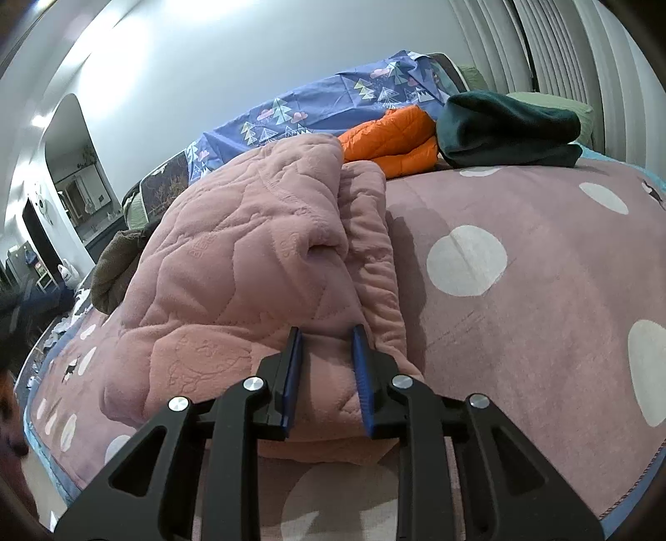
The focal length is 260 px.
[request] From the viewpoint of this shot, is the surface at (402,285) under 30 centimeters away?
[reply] Yes.
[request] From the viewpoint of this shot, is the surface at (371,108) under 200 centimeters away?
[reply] Yes.
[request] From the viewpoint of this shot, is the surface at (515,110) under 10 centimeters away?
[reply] No.
